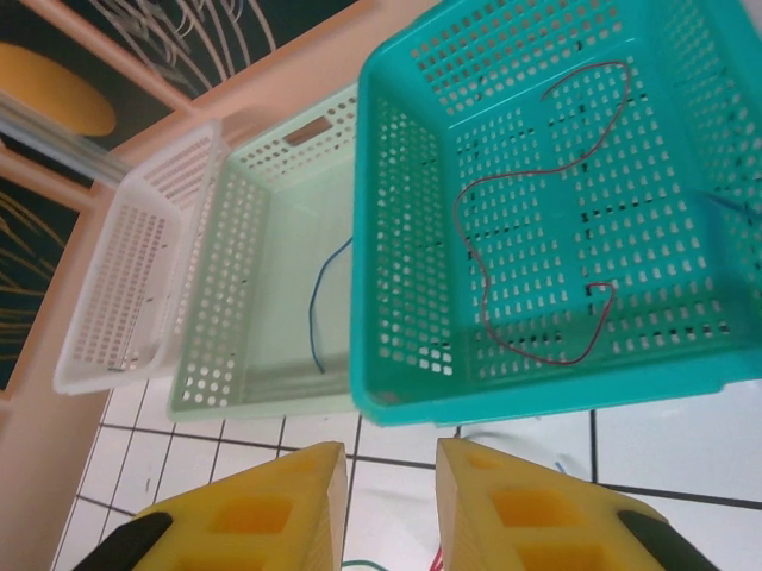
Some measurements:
**Question:** By how much should the gripper move forward to bring its tips level with the teal basket at (655, 219)?
(A) 51.5 centimetres (B) 25.3 centimetres (C) 104.9 centimetres
**Answer:** (B) 25.3 centimetres

**Question:** What lateral offset do the fingertips have to make up to be aligned with the teal basket at (655, 219)?
(A) left by 19.3 centimetres (B) right by 19.3 centimetres
**Answer:** (B) right by 19.3 centimetres

